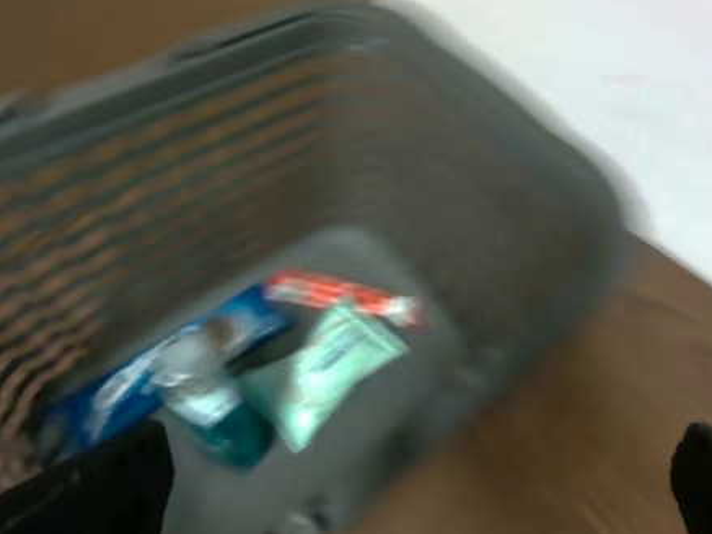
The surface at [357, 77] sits 17 inches from the camera.
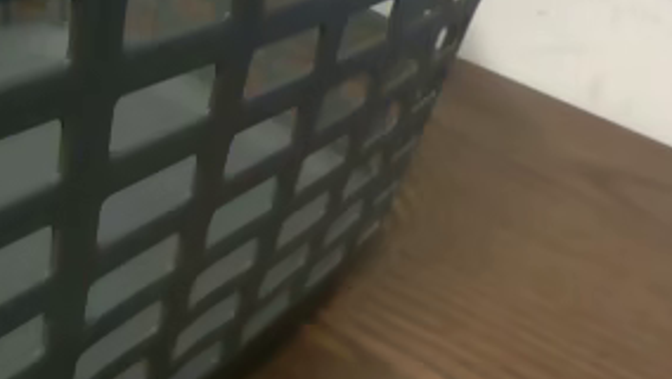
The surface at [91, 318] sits 7 inches from the camera.
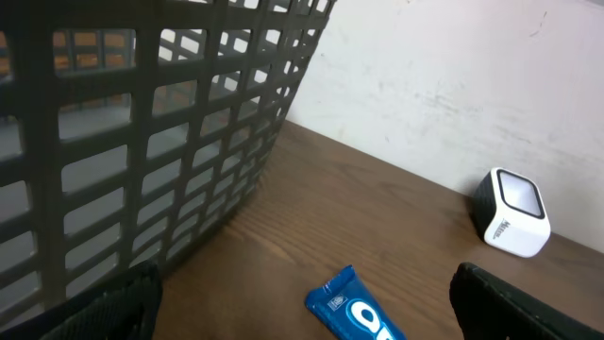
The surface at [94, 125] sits 14 inches from the camera.
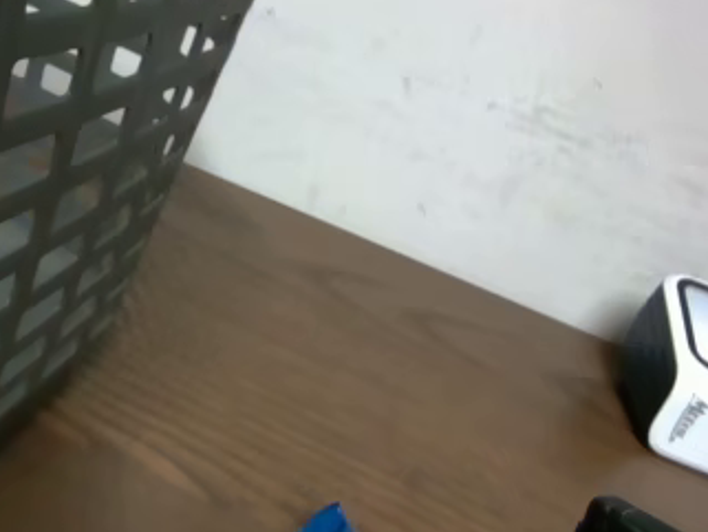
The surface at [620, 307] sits 25 inches from the camera.
